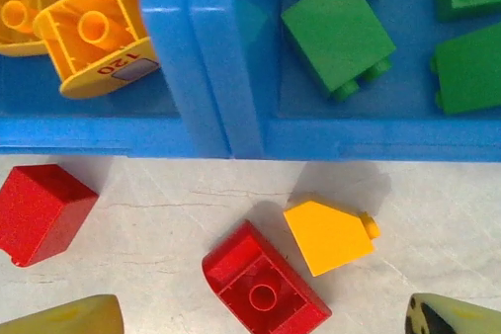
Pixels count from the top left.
- If the items were listed from top to bottom as they appear in the image, would the red block seen at (38,213) come after the red curved brick seen at (265,299)?
a. yes b. no
- b.
- If I nudge the red block seen at (38,213) closer to the red curved brick seen at (265,299), which way does it travel in the photo, left or right?
a. right b. left
- a.
- Seen from the camera, in which direction would pushing the red block seen at (38,213) sideways never bring it nearer to the red curved brick seen at (265,299): left or right?
a. right b. left
- b.
